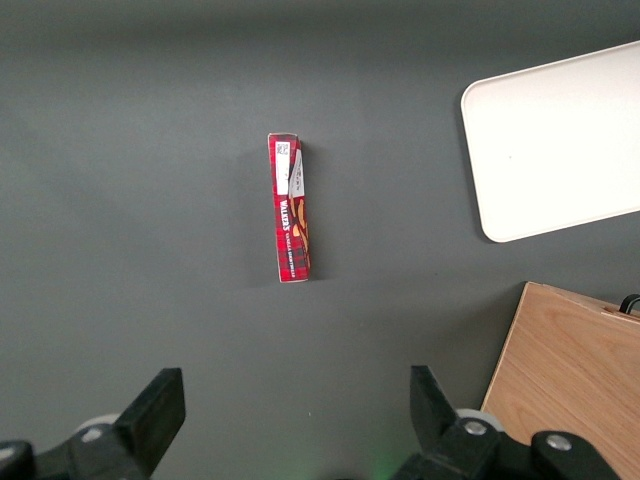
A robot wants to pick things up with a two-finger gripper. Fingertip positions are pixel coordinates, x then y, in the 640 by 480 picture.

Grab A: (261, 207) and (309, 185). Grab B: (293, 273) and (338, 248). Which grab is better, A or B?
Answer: A

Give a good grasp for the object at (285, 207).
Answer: [[267, 210], [308, 215]]

